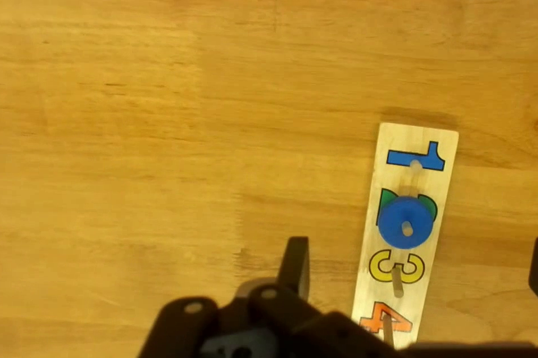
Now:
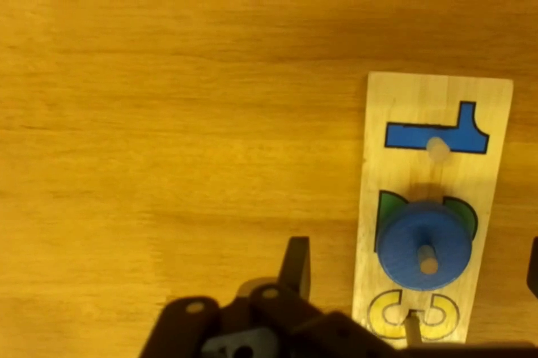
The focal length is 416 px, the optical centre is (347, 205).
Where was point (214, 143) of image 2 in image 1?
[285, 154]
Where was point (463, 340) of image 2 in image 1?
[426, 286]
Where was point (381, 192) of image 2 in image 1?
[383, 189]
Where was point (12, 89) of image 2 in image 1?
[170, 116]
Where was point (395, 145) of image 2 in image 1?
[392, 162]
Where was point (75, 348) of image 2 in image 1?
[175, 282]
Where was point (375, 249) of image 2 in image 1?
[376, 223]
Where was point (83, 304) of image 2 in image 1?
[186, 251]
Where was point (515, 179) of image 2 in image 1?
[460, 187]
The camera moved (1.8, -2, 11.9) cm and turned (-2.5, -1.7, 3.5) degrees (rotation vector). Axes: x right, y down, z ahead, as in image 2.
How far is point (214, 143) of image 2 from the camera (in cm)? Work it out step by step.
Match in image 1: (285, 154)
Lens distortion: small
Without the rotation = (285, 154) rotated by (2.5, 1.7, -3.5) degrees = (294, 139)
Shift in x = 294 - 214 = 80 px
Pixels from centre = 294 - 347 = -53 px
Depth = (focal length * move right - pixels from centre * move ahead) / shift = (416 * 1.8 - (-53) * 11.9) / 80 = (748.8 - (-630.7)) / 80 = 1379.5 / 80 = 17.2 cm
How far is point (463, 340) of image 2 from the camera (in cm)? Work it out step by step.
Match in image 1: (426, 286)
Lens distortion: small
Without the rotation = (426, 286) rotated by (2.5, 1.7, -3.5) degrees = (442, 262)
Shift in y = 262 - 340 = -78 px
Pixels from centre = 262 - 205 = 57 px
Depth = (focal length * move down - pixels from centre * move ahead) / shift = (416 * (-2) - 57 * 11.9) / (-78) = (-832 - 678.3) / (-78) = -1510.3 / (-78) = 19.4 cm
